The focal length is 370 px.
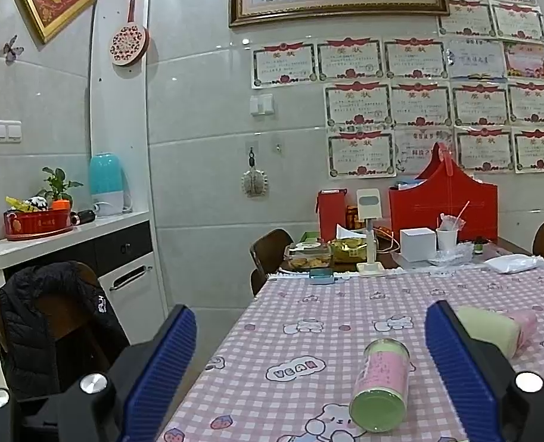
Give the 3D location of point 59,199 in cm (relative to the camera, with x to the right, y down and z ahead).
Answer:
(-87.7, -8.0, 133.3)

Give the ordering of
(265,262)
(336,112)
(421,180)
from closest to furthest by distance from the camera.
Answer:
(265,262), (421,180), (336,112)

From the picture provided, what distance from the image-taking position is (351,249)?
1.083m

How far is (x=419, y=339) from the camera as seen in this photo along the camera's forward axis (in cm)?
58.3

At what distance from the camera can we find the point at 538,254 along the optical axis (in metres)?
1.040

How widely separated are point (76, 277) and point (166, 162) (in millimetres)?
768

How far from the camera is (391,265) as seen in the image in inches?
40.15

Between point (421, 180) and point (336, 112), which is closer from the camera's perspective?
point (421, 180)

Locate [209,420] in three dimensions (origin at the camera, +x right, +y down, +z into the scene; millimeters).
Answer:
(-86, 257, 421)

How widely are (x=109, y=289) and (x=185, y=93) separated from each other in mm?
895

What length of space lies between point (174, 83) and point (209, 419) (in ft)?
4.830

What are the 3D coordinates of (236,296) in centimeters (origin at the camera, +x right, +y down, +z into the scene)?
(-16.2, 34.0, 163.8)

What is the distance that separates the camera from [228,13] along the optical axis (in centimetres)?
144.8

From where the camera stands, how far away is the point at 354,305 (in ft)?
2.527

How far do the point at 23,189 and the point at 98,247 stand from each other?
39.7cm

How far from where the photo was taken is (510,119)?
1.270 metres

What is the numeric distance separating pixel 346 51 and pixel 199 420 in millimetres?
1411

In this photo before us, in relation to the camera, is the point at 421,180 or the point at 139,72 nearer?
the point at 421,180

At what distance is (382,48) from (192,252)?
121.3cm

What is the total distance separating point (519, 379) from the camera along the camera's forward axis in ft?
0.223

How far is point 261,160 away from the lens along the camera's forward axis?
1.523 meters

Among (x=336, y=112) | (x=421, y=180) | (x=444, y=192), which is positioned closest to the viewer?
(x=444, y=192)

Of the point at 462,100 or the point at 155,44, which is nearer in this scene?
the point at 462,100
